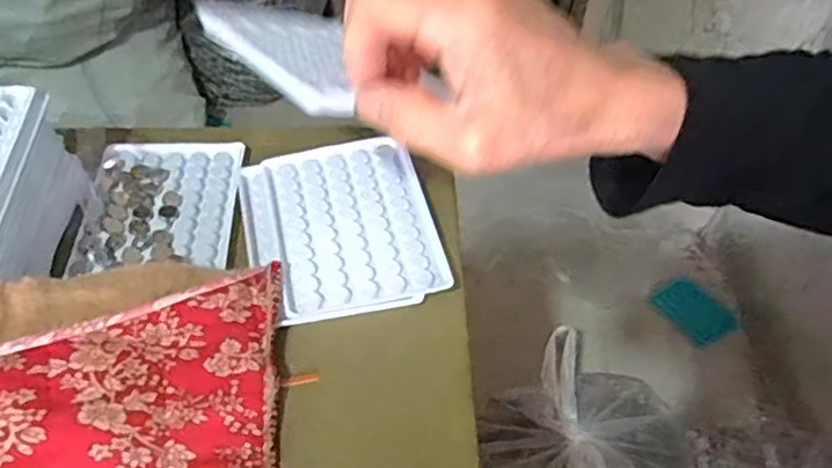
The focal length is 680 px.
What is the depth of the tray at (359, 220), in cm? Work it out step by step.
Edge pixels: (246, 251), (431, 213)
True span ≈ 11.5 cm
Span in pixels = √((431 - 246)² + (251 - 213)²) = 189 px
Distance from the camera = focal length · true span / span in pixels = 680 · 11.5 / 189 = 41.4 cm
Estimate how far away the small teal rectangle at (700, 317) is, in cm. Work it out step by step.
Edge pixels: (665, 282), (723, 338)
True span ≈ 14.8 cm
Span in pixels = √((723 - 665)² + (338 - 282)²) = 81 px
Distance from the camera = focal length · true span / span in pixels = 680 · 14.8 / 81 = 124.2 cm
